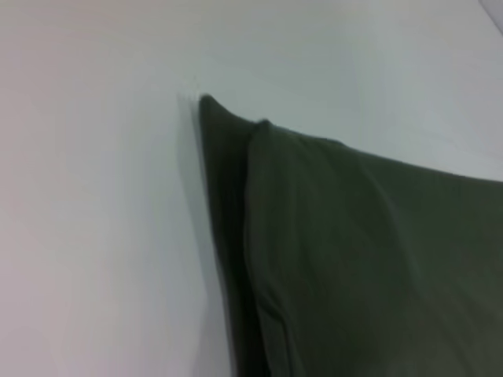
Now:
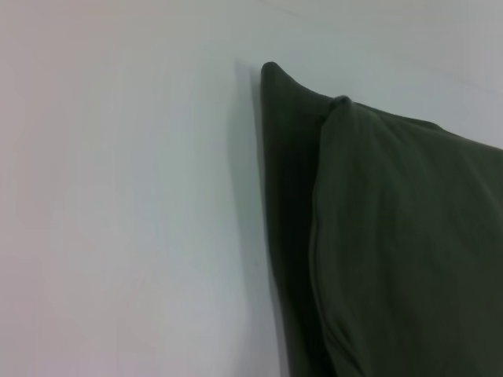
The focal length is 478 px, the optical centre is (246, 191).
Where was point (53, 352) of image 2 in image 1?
[50, 318]
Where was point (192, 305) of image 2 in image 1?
[156, 282]
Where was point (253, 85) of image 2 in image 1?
[191, 112]
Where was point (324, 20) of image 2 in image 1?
[245, 60]
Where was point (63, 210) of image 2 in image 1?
[47, 211]
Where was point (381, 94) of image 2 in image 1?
[294, 119]
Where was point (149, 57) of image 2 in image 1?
[105, 91]
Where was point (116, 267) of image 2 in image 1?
[94, 254]
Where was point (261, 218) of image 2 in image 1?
[205, 216]
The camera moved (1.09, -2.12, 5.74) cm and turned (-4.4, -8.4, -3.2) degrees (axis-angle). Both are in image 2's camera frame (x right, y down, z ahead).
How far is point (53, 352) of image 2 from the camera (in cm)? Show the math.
In image 1: (50, 318)
Lens distortion: small
With the camera's turn undone = (50, 318) rotated by (4.4, 8.4, 3.2) degrees = (125, 266)
Shift in y = 266 - 352 = -86 px
Pixels from centre = 266 - 191 = 75 px
Depth = (focal length * move down - pixels from centre * move ahead) / shift = (478 * (-2.12) - 75 * 5.74) / (-86) = (-1013.36 - 430.5) / (-86) = -1443.86 / (-86) = 16.8 cm
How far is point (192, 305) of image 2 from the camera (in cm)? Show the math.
In image 1: (156, 282)
Lens distortion: small
With the camera's turn undone = (156, 282) rotated by (4.4, 8.4, 3.2) degrees = (224, 240)
Shift in y = 240 - 305 = -65 px
Pixels from centre = 240 - 191 = 49 px
Depth = (focal length * move down - pixels from centre * move ahead) / shift = (478 * (-2.12) - 49 * 5.74) / (-65) = (-1013.36 - 281.26) / (-65) = -1294.62 / (-65) = 19.9 cm
